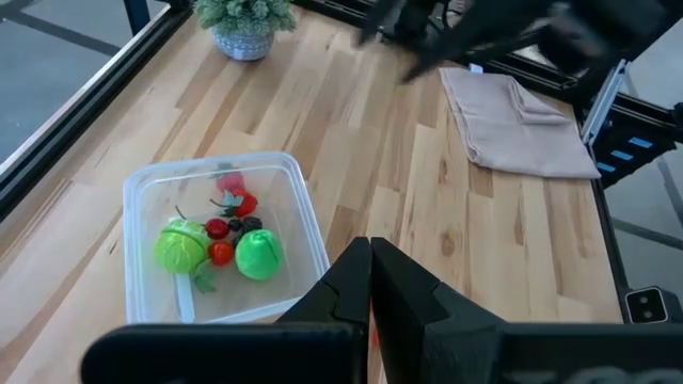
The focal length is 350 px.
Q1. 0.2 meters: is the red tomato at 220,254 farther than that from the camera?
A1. yes

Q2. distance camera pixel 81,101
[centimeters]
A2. roughly 41.2 centimeters

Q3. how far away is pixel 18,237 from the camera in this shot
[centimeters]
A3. roughly 33.4 centimeters

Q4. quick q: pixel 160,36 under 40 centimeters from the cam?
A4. no

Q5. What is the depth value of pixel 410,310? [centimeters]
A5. roughly 6.4 centimeters

